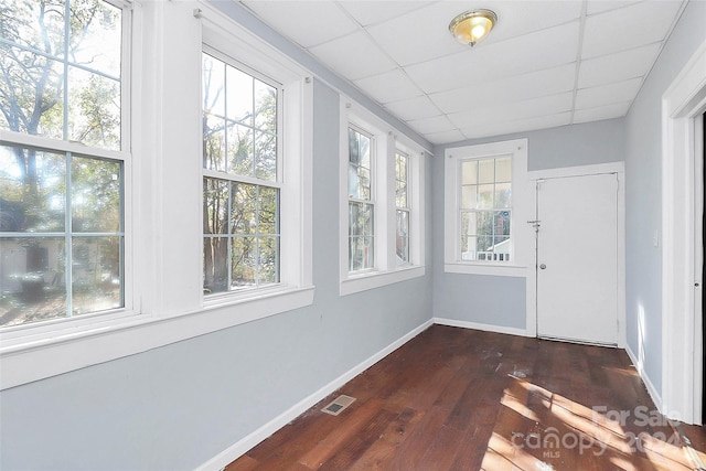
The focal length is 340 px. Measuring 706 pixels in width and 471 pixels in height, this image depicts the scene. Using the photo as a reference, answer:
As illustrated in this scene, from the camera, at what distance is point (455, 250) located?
16.0ft

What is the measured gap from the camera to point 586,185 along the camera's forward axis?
4051mm

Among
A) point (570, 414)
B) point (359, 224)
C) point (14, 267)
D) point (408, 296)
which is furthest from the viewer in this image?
point (408, 296)

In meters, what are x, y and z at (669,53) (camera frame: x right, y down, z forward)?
(2.14, -1.23, 2.31)

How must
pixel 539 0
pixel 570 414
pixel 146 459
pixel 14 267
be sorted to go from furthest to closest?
pixel 570 414 → pixel 539 0 → pixel 146 459 → pixel 14 267

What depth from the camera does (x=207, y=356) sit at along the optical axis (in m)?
1.85

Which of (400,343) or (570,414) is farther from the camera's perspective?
(400,343)

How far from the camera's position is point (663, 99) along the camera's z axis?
2416 millimetres

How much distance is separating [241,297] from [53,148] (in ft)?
3.77

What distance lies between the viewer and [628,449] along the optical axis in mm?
2080

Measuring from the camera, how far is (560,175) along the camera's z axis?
13.7 ft

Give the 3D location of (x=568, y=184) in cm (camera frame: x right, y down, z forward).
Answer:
(261, -61, 414)

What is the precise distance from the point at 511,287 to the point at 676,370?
84.8 inches

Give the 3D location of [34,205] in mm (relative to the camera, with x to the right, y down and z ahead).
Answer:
(-1237, -116, 1329)

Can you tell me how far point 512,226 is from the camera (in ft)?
14.8

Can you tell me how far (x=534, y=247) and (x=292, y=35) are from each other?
3700 millimetres

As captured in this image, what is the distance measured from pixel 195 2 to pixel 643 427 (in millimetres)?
3781

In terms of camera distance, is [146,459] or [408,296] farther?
[408,296]

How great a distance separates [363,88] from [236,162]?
1581mm

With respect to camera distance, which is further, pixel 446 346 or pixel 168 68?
pixel 446 346

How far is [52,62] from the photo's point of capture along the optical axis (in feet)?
4.59

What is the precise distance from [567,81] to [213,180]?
3012 millimetres

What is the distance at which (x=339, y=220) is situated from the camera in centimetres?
293
